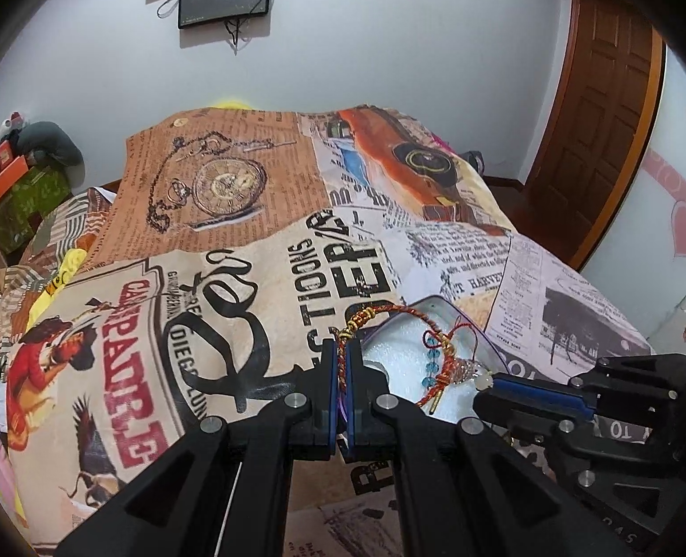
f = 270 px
the surface at 392,96–the surface at 571,309 distance - 137.4 centimeters
which farther the surface at 439,139 or the surface at 571,309 - the surface at 439,139
the surface at 146,304 depth - 19.7 centimeters
farther of the surface at 289,323 and the surface at 392,96 - the surface at 392,96
sensor-to-surface at 570,243 distance - 135.7 centimeters
Euclidean distance the surface at 439,139 to the surface at 289,323 - 68.2 centimeters
distance from camera to the surface at 540,238 - 140.5 centimeters
